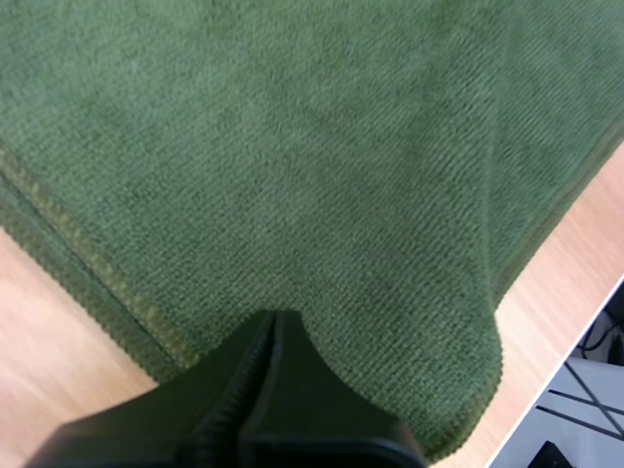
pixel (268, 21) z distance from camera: 13.4cm
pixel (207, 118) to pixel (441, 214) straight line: 8.6cm
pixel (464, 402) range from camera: 12.4cm
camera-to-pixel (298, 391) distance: 6.9cm
